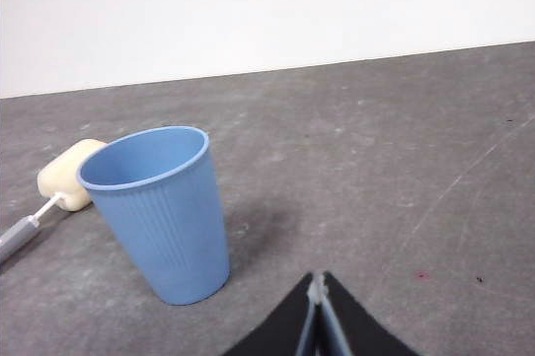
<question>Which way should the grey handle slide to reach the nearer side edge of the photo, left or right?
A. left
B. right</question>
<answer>A</answer>
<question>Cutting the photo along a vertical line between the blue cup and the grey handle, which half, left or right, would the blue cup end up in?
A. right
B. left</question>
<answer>A</answer>
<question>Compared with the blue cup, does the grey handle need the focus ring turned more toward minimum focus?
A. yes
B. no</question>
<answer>B</answer>
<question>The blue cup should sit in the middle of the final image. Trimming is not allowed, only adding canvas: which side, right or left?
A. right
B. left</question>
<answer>B</answer>
